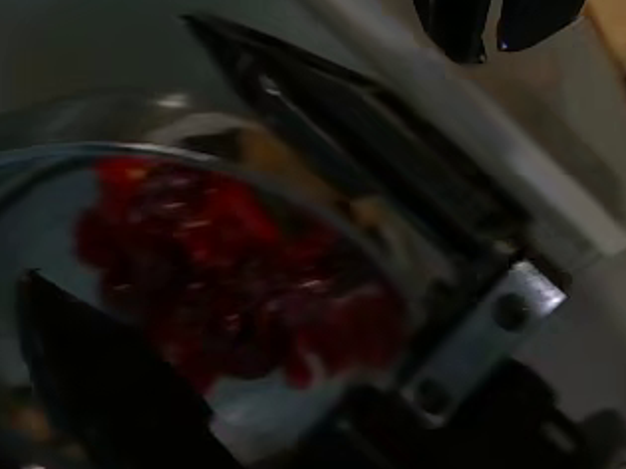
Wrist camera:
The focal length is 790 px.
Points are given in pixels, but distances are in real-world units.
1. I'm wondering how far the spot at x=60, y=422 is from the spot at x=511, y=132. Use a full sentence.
A straight line from the spot at x=511, y=132 to the spot at x=60, y=422 would be 0.168 meters long.
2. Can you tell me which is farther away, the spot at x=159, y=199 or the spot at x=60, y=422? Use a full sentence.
Of the spot at x=159, y=199 and the spot at x=60, y=422, the more remote from the camera is the spot at x=159, y=199.
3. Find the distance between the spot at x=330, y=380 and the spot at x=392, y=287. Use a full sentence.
From the spot at x=330, y=380 to the spot at x=392, y=287 it is 0.095 meters.
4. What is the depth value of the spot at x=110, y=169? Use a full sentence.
From the viewpoint of this photo, the spot at x=110, y=169 is 0.251 meters away.
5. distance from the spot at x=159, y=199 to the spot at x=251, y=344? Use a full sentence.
The Euclidean distance from the spot at x=159, y=199 to the spot at x=251, y=344 measures 0.063 meters.
